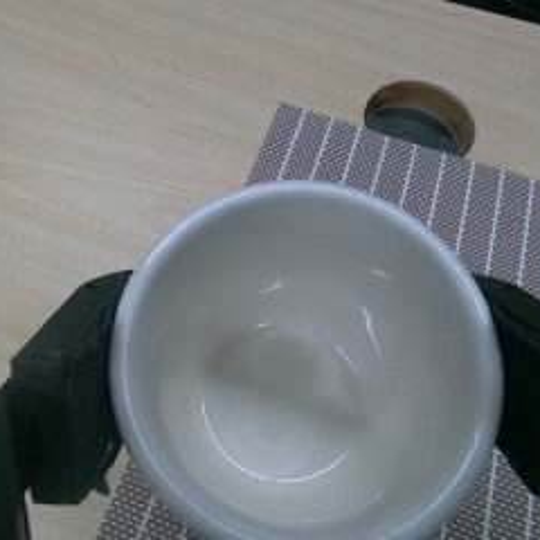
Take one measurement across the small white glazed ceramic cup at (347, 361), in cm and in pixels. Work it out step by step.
Real span ≈ 6.3 cm
Edges: (111, 361), (500, 361)
Apparent span = 500 − 111 = 389 px
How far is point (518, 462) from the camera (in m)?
0.08
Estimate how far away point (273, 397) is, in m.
0.10
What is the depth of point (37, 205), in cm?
19.6
